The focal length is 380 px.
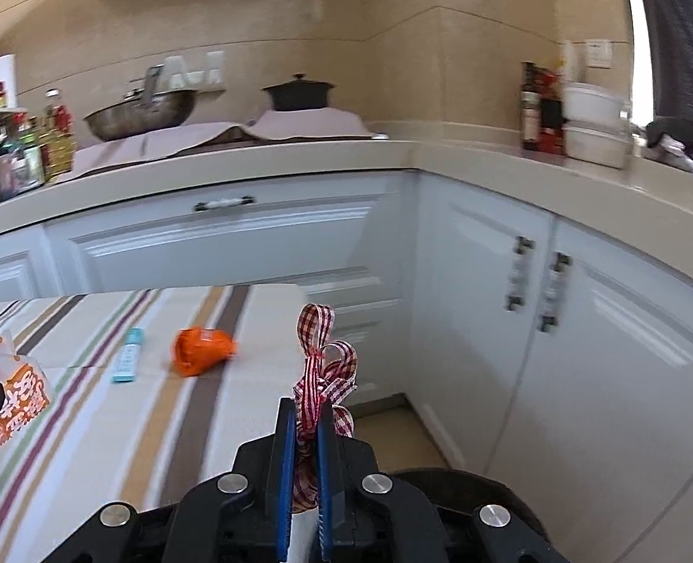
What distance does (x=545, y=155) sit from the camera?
80.8 centimetres

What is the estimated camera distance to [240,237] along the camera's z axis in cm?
74.6

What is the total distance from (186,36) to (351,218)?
2.874 feet

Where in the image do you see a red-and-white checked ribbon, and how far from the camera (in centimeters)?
(328, 363), 13.1 centimeters

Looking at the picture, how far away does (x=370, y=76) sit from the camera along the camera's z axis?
1.182m

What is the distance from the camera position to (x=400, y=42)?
950mm

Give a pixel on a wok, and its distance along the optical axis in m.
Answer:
(141, 115), 0.735 m

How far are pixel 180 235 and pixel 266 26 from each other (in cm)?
85.6

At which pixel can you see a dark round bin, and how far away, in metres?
(469, 485), 0.405 metres

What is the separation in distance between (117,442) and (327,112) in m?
0.862

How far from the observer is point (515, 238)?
55.3 centimetres

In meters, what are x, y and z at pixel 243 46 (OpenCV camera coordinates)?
(-0.318, -0.797, 1.053)

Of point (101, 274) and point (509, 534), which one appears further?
point (101, 274)

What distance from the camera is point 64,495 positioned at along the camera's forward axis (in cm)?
18.3

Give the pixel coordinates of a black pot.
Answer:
[297, 92]

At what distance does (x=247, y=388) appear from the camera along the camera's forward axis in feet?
1.031

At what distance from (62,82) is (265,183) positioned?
945 mm

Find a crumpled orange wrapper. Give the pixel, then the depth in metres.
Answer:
[202,351], 0.322 metres

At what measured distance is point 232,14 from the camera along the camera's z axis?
995 millimetres

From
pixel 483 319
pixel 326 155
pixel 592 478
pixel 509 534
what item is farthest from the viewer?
pixel 326 155

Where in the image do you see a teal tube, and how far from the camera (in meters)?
[127,357], 0.342 meters

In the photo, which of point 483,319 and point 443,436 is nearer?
point 483,319

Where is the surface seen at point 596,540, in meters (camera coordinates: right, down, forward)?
(0.386, 0.361, 0.366)
